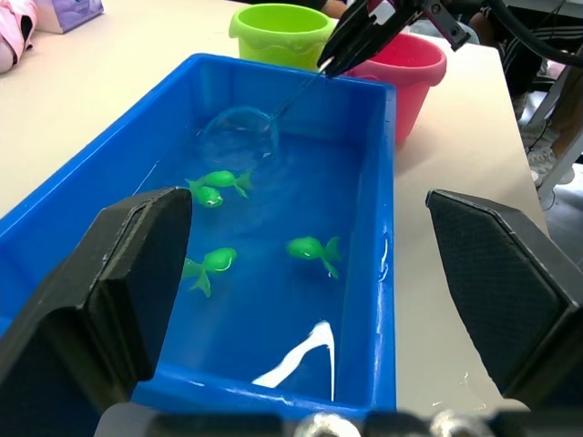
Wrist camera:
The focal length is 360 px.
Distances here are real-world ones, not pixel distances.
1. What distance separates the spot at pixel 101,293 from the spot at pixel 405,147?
My estimate is 35.9 cm.
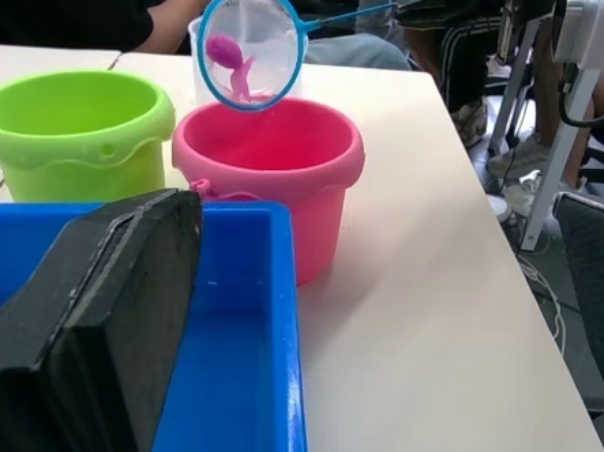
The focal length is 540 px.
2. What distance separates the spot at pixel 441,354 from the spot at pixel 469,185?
My estimate is 17.3 cm.
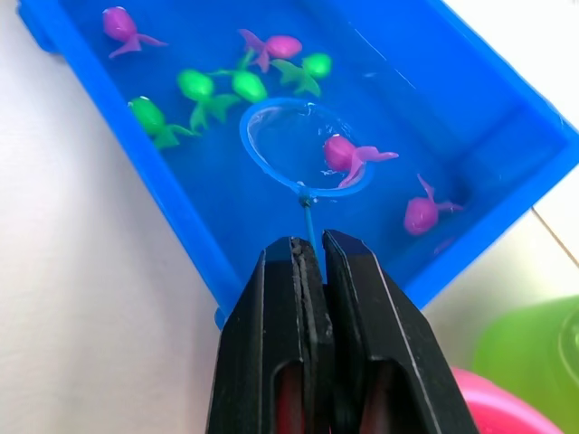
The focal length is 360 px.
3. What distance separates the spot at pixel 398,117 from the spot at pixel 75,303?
My estimate is 21.3 cm.
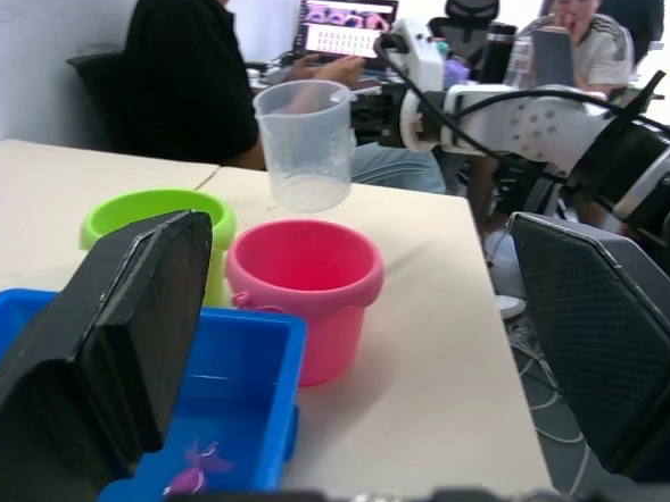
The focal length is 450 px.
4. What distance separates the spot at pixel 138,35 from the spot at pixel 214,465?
My estimate is 84.8 cm.
